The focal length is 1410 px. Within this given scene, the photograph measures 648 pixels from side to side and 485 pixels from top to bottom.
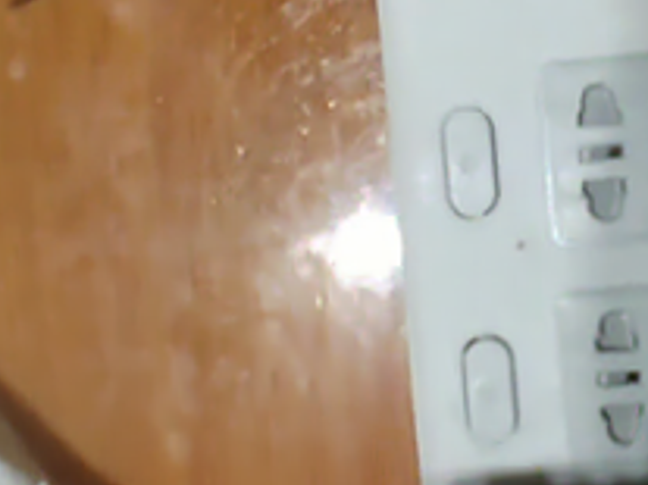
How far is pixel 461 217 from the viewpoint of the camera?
259 mm

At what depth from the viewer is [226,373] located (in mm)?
300

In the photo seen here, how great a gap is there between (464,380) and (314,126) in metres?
0.067

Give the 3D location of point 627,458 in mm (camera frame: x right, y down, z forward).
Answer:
(56, 40, 256)

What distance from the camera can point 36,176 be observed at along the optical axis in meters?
0.305

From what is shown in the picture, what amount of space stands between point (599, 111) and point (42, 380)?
131 mm

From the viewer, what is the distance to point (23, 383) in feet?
1.007

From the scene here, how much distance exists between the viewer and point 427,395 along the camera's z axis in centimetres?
26.2

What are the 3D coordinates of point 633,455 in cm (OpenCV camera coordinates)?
(5.7, 3.9, 25.5)

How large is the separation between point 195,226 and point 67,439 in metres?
0.053

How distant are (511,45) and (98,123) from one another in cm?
9.3

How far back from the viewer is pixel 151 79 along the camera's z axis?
30.1 cm

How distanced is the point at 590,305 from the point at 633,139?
0.031m

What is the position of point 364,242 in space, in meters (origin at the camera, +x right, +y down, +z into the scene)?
(0.008, 0.000, 0.295)

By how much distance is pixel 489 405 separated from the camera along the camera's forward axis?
0.258 metres

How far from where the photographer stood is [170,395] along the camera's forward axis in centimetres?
30.2

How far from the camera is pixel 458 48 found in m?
0.258
